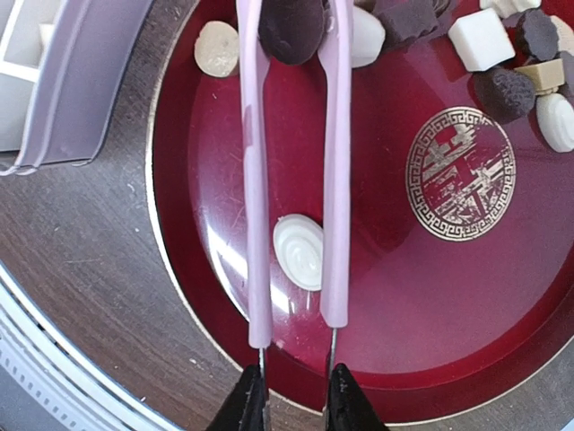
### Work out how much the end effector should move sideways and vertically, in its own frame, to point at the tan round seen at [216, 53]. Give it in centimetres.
It's 3.3 cm left and 10.3 cm up.

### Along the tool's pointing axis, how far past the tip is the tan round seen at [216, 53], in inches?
About 2.7 in along the axis.

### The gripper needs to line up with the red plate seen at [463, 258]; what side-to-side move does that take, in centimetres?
Probably 9.4 cm right.

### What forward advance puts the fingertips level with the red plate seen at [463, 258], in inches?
Still 2.6 in.

